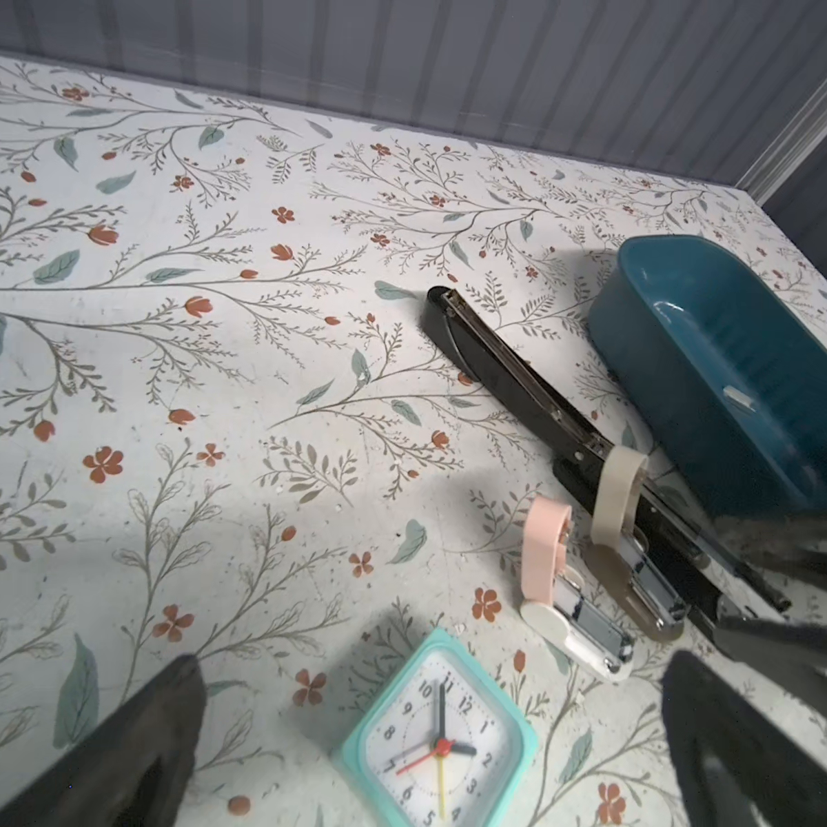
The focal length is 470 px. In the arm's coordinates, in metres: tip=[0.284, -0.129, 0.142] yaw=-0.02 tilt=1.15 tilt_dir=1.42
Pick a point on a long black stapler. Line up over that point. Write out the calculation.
Long black stapler: at (515, 376)
Spot straight below the gripper: (351, 738)
Gap right in the image ~ 0.088 m
Gap up in the image ~ 0.186 m
Image right, in the arm's axes = (cos(yaw), sin(yaw)) = (cos(-0.02), sin(-0.02)) = (1.000, -0.020)
Image up, in the arm's axes = (-sin(yaw), cos(yaw)) = (0.020, 1.000)
Move = gap right * image right + gap up * image up = 0.088 * (1.000, -0.020) + 0.186 * (0.020, 1.000) = (0.092, 0.184) m
Target = tip + move = (0.284, -0.129) + (0.092, 0.184) = (0.376, 0.055) m
Distance to move = sqrt(0.092**2 + 0.184**2) = 0.206 m
Lined up already (within 0.02 m)? 0.206 >= 0.02, so no
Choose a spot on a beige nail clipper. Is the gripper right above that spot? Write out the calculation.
Beige nail clipper: at (625, 515)
Spot straight below the gripper: (351, 738)
Gap right in the image ~ 0.146 m
Gap up in the image ~ 0.101 m
Image right, in the arm's axes = (cos(yaw), sin(yaw)) = (cos(-0.02), sin(-0.02)) = (1.000, -0.020)
Image up, in the arm's axes = (-sin(yaw), cos(yaw)) = (0.020, 1.000)
Move = gap right * image right + gap up * image up = 0.146 * (1.000, -0.020) + 0.101 * (0.020, 1.000) = (0.148, 0.098) m
Target = tip + move = (0.284, -0.129) + (0.148, 0.098) = (0.432, -0.031) m
Distance to move = sqrt(0.148**2 + 0.098**2) = 0.178 m
Lined up (within 0.02 m)? 0.178 >= 0.02, so no
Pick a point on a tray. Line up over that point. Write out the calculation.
Tray: at (650, 373)
Spot straight below the gripper: (351, 738)
Gap right in the image ~ 0.199 m
Gap up in the image ~ 0.212 m
Image right, in the arm's axes = (cos(yaw), sin(yaw)) = (cos(-0.02), sin(-0.02)) = (1.000, -0.020)
Image up, in the arm's axes = (-sin(yaw), cos(yaw)) = (0.020, 1.000)
Move = gap right * image right + gap up * image up = 0.199 * (1.000, -0.020) + 0.212 * (0.020, 1.000) = (0.203, 0.208) m
Target = tip + move = (0.284, -0.129) + (0.203, 0.208) = (0.487, 0.079) m
Distance to move = sqrt(0.203**2 + 0.208**2) = 0.291 m
Lined up already (within 0.02 m)? 0.291 >= 0.02, so no
